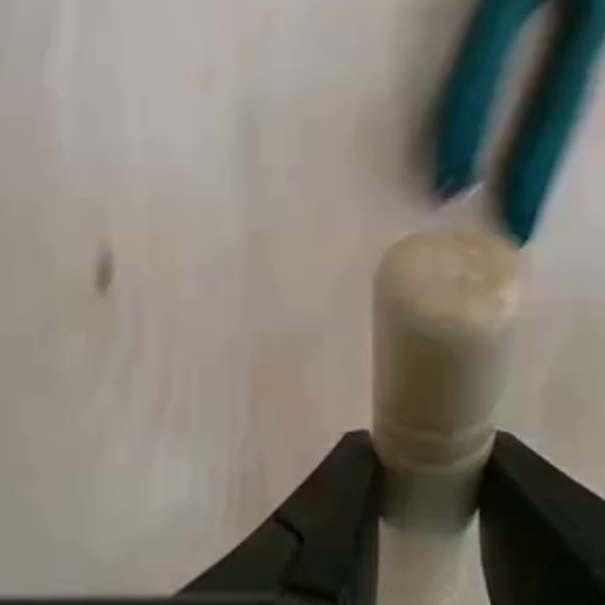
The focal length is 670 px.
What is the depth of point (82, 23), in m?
0.150
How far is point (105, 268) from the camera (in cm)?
16.4
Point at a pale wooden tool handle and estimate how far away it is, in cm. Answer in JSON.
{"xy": [443, 307], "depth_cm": 7.5}
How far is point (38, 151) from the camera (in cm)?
15.2
